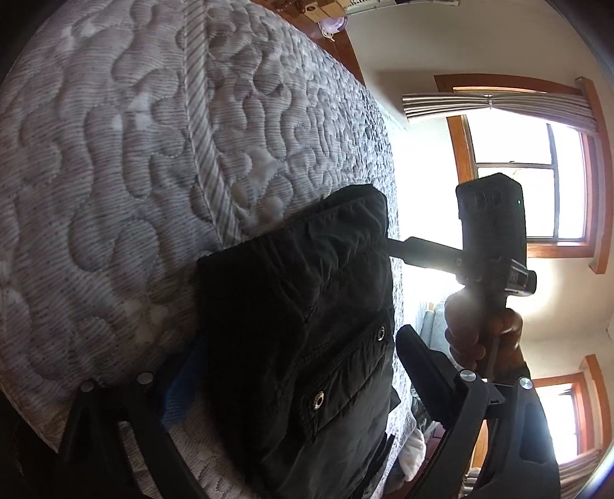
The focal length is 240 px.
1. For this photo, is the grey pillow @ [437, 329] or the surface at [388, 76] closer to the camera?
The grey pillow @ [437, 329].
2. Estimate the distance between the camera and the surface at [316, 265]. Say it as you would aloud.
One hundred four millimetres.
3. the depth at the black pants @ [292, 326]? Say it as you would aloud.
Eighty-six millimetres.
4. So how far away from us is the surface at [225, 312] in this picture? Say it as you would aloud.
Ninety-one millimetres.
